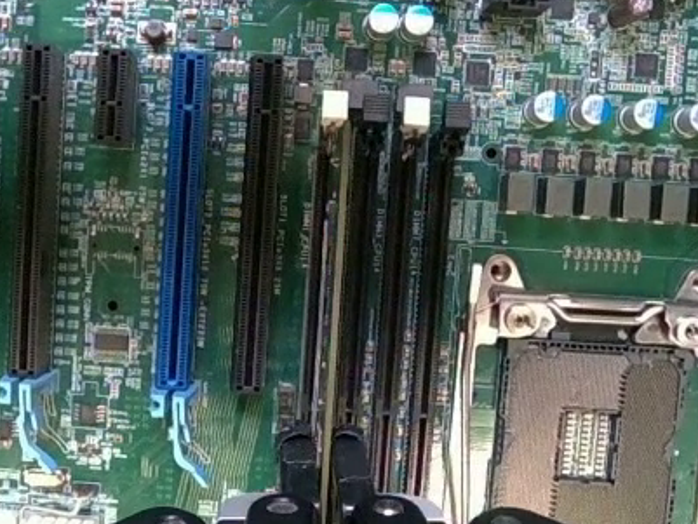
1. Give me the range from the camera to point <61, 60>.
7.0 inches
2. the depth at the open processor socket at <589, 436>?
7.9 inches
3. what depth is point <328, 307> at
7.5 inches
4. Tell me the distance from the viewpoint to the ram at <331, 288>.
7.5 inches
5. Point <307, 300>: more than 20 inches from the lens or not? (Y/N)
N
